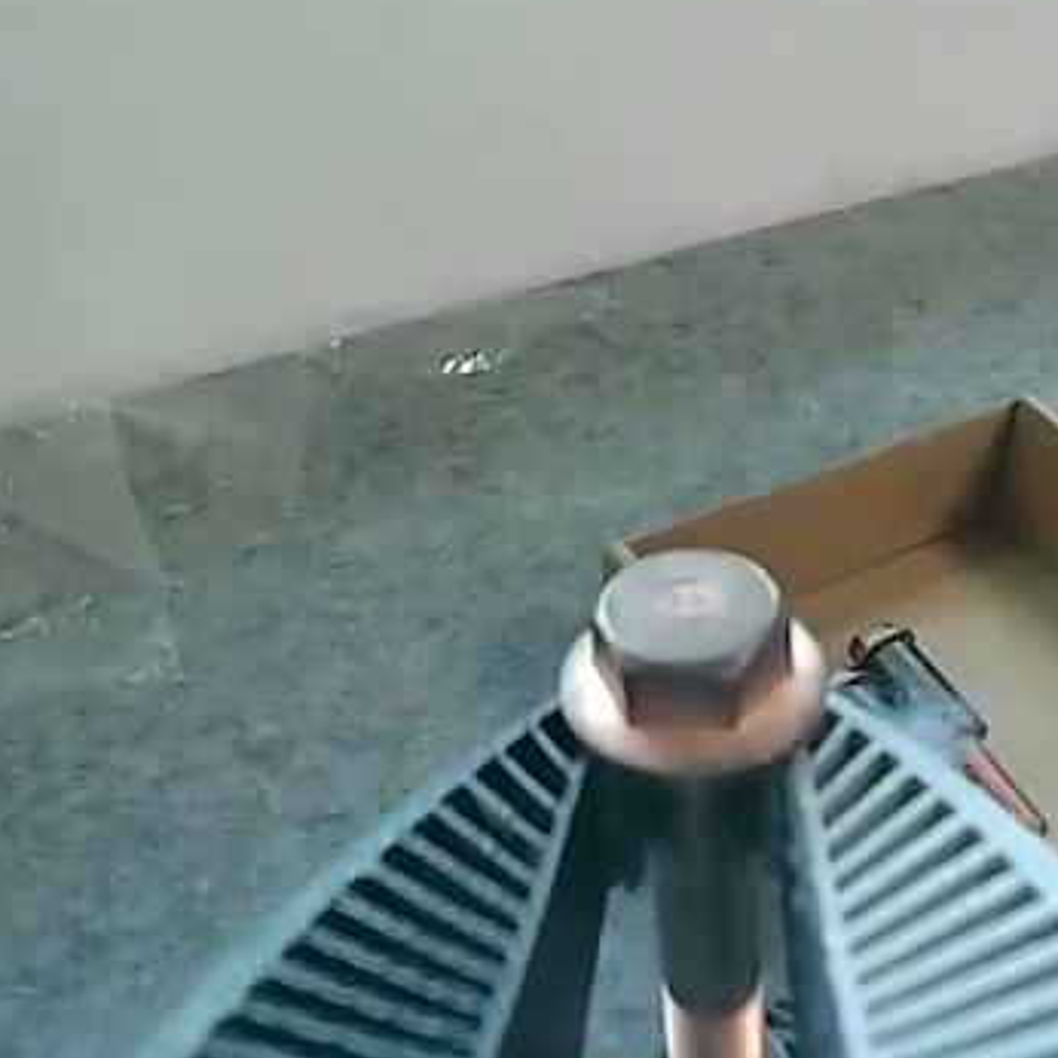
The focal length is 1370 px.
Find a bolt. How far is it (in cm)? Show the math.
Position in the image: (695, 637)
Endpoints: (594, 634), (784, 634)
Size in pixels = 784 - 594 = 190 px
Actual size ~ 1.6 cm
Distance from the camera = focal length * actual size / size in pixels = 1370 * 1.6 / 190 = 11.5 cm
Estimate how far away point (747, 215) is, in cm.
59.6
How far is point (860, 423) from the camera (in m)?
0.497
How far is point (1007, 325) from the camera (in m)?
0.553
